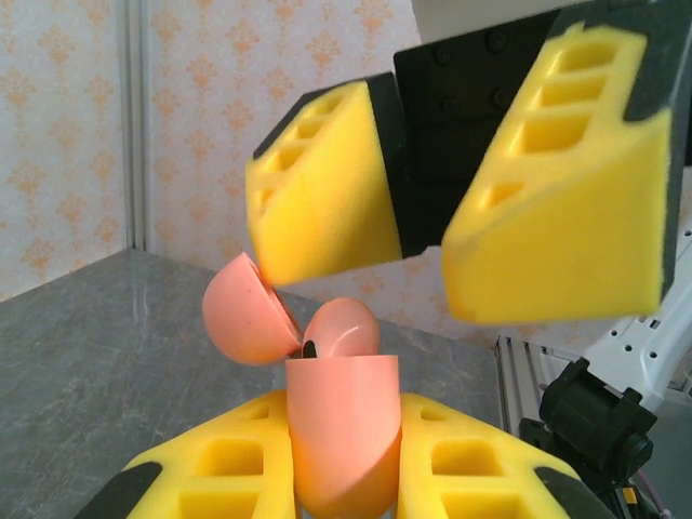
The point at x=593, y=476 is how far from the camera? In this image, the depth of the point at x=593, y=476 is roughly 38.7 centimeters.
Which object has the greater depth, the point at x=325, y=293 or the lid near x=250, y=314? Given the point at x=325, y=293 and the lid near x=250, y=314, the farther one from the lens is the point at x=325, y=293.
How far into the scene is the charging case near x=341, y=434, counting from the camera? The range from the camera to the charging case near x=341, y=434 is 6.7 centimeters.
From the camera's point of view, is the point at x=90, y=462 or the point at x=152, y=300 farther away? Comparing the point at x=152, y=300 with the point at x=90, y=462, the object at greater depth is the point at x=152, y=300.
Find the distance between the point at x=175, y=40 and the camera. The camera sees the point at x=175, y=40 at a depth of 71.9 centimeters.
